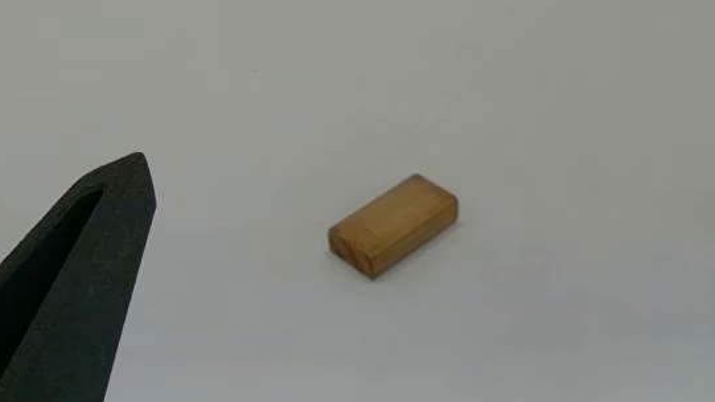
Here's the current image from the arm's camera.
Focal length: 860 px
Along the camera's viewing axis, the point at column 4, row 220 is 16.4 inches out.
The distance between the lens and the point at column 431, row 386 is 13.2 inches.
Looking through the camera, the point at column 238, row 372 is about 13.5 inches away.
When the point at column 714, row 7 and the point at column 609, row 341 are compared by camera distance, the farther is the point at column 714, row 7.
